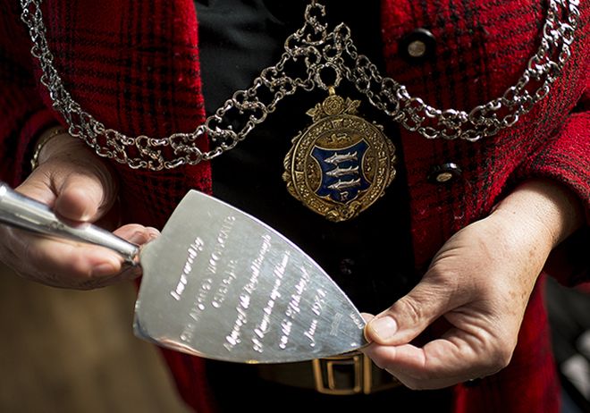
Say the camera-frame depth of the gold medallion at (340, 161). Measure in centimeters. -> It's roughly 63.7 cm from the lens.
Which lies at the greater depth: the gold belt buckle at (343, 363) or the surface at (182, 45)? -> The gold belt buckle at (343, 363) is deeper.
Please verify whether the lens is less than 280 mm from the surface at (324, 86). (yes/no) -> No
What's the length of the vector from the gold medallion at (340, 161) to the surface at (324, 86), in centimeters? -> 5.0 cm
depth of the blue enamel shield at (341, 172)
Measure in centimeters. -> Approximately 63.9 cm.
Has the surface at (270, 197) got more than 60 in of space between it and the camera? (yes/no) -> No
